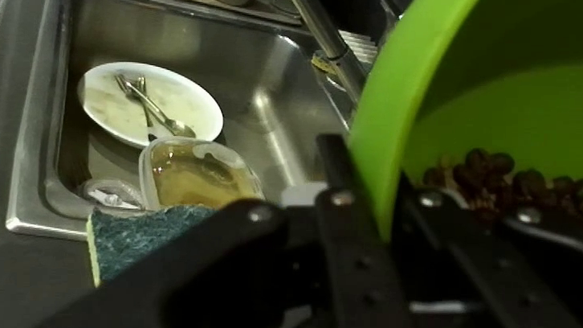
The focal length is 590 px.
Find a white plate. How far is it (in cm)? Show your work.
Pixel: (189, 104)
Edge pixels: (82, 104), (218, 104)
Size in the image = 218 - 82 = 136 px
True size ≈ 21.0 cm
Distance = focal length × true size / size in the image = 590 × 21.0 / 136 = 91.1 cm
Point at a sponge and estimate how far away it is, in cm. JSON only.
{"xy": [124, 237], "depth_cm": 45.2}
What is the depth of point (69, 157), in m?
0.721
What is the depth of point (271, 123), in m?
0.981
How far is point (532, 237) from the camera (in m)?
0.115
